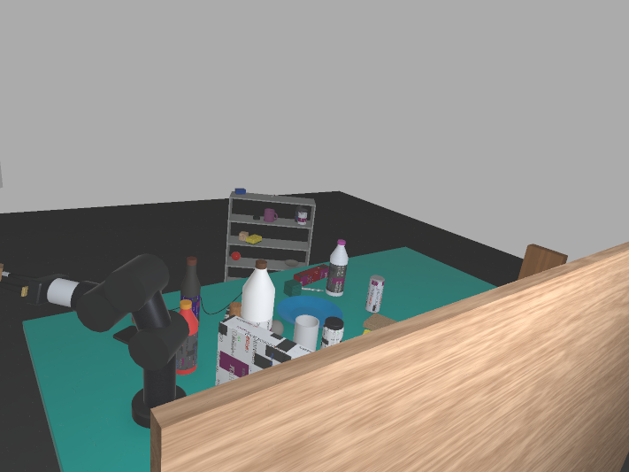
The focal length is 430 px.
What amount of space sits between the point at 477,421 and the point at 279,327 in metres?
0.829

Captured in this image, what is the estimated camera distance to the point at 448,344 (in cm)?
46.7

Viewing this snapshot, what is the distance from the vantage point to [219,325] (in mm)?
1062

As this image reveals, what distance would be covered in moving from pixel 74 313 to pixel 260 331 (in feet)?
2.323

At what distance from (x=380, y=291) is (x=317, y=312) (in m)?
0.244

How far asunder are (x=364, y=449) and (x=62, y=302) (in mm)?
807

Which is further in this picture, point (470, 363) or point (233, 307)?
point (233, 307)

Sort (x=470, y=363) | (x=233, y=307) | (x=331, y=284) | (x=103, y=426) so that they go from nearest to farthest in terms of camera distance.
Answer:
1. (x=470, y=363)
2. (x=103, y=426)
3. (x=233, y=307)
4. (x=331, y=284)

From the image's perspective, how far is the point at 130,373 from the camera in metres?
1.133

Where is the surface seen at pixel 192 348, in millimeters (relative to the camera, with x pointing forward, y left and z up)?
(1141, 323, -298)

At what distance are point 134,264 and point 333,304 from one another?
0.847 metres

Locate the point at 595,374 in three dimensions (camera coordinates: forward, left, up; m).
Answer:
(0.935, -0.594, -0.293)

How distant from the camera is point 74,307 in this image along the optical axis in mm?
946

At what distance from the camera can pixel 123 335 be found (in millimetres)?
1275

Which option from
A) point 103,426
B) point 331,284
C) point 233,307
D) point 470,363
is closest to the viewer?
point 470,363

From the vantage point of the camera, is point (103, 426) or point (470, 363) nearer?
point (470, 363)

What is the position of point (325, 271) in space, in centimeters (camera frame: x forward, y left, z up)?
(185.1, -4.4, -15.3)

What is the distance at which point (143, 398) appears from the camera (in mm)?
989

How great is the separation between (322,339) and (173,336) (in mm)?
473

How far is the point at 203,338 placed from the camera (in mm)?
1323

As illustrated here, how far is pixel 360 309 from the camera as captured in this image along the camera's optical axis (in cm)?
163.1

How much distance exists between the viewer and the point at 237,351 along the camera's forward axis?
3.443ft
